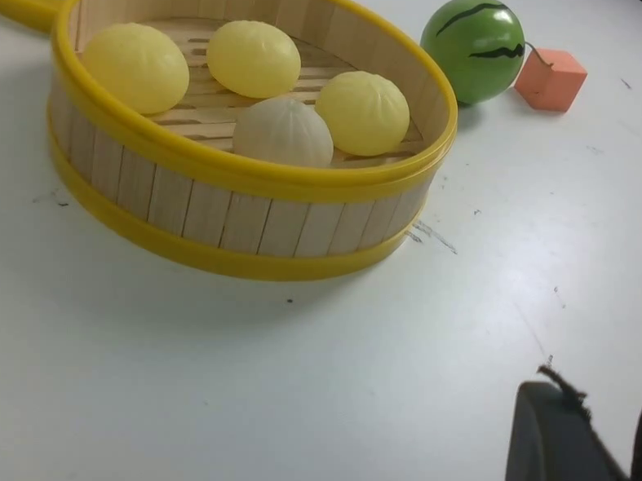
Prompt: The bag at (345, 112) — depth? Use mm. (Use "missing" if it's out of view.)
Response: missing

